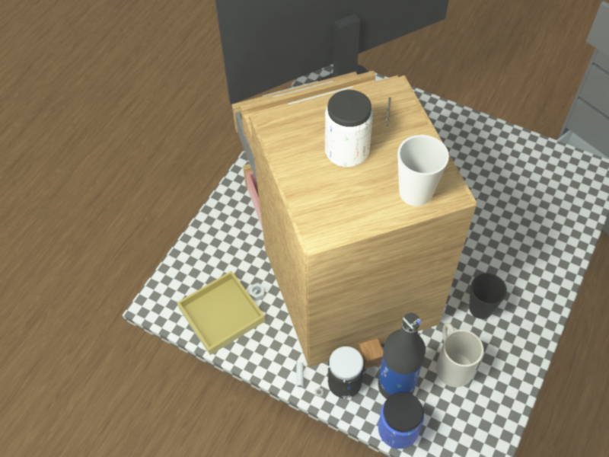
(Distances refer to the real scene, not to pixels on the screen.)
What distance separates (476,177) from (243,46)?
0.640 m

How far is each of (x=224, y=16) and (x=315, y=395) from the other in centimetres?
80.0

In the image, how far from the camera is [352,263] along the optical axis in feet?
4.148

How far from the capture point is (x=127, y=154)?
9.724 feet

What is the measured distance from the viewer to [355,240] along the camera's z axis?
1.211 m

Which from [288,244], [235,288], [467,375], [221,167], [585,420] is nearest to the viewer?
[288,244]

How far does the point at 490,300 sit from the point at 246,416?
1047 millimetres

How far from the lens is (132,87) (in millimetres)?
3157

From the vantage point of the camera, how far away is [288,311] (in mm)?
1631

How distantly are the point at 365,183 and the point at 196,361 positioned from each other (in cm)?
140.2

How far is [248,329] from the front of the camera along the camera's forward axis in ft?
5.294

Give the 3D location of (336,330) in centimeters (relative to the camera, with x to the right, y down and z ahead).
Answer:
(6.3, 19.7, 146.8)

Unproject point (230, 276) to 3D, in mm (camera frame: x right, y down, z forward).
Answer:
(-164, 105, 1677)

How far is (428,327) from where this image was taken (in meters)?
1.621

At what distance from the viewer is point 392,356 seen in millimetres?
1378

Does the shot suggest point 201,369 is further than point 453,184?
Yes
